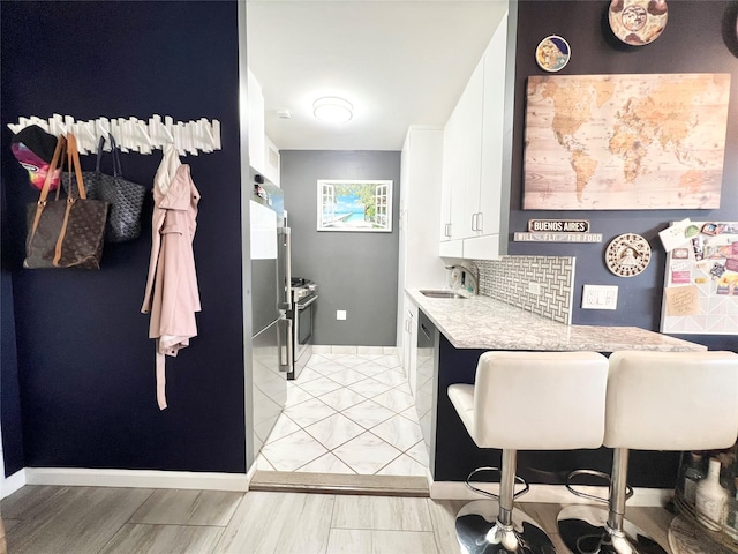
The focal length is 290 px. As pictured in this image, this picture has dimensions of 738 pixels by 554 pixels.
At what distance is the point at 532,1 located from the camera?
4.72 ft

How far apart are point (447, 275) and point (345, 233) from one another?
143 centimetres

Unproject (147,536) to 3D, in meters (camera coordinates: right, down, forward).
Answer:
(-1.03, 1.20, 1.36)

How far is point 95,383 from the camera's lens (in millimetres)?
1602

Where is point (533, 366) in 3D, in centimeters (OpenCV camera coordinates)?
(60, 32, 107)

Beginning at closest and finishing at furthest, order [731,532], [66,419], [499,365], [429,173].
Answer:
[499,365] < [731,532] < [66,419] < [429,173]

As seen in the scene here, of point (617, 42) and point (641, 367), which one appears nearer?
point (641, 367)

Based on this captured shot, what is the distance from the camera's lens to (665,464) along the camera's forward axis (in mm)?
1568

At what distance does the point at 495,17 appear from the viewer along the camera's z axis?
5.39 feet

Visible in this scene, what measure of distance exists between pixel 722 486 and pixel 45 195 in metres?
3.33

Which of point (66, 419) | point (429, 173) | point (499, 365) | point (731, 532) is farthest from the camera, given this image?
point (429, 173)

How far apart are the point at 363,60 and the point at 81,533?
3024 mm

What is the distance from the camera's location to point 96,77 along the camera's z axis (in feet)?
4.90

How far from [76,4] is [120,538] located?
8.46 feet

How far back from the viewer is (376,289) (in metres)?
3.86

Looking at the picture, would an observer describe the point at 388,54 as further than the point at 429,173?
No

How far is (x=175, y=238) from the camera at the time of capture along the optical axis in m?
1.38

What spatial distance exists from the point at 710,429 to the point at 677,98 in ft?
4.77

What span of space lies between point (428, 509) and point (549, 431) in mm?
841

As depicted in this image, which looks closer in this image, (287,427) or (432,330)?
(432,330)

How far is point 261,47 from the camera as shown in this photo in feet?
6.24

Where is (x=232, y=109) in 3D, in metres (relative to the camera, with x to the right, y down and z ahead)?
(-0.69, -0.85, 1.50)

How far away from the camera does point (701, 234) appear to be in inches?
57.1
